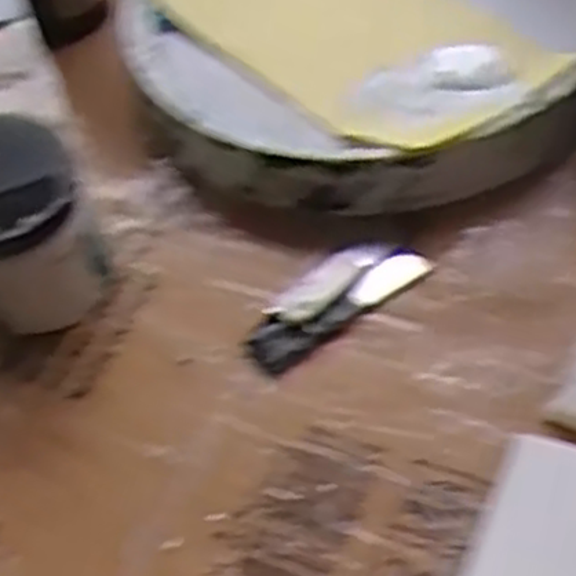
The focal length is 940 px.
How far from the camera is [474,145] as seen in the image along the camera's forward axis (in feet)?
1.598

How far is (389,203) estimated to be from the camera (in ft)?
1.597

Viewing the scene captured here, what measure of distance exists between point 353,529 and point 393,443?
0.049 metres

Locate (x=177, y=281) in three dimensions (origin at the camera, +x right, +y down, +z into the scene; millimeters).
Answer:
(-58, -2, 503)

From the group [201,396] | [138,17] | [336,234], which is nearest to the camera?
[201,396]

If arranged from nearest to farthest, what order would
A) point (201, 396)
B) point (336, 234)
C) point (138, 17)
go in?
point (201, 396)
point (336, 234)
point (138, 17)

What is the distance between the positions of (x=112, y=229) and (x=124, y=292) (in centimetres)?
4.1

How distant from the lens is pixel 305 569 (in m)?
0.395

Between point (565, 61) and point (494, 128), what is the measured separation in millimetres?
67

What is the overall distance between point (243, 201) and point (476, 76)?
0.145 m

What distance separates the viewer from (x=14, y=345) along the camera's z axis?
480 mm

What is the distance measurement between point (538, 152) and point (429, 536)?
21.4 cm

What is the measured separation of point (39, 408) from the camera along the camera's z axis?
0.464 metres

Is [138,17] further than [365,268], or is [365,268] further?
[138,17]

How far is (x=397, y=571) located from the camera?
0.389 meters

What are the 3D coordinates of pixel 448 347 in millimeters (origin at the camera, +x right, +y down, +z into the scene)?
(78, 30, 458)

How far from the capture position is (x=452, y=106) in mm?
514

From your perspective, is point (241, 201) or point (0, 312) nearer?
point (0, 312)

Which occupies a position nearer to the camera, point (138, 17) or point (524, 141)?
point (524, 141)

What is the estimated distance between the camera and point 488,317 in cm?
46.8

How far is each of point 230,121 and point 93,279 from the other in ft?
0.370

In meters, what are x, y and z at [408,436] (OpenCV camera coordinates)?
(0.056, 0.069, 0.432)

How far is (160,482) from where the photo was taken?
431 mm
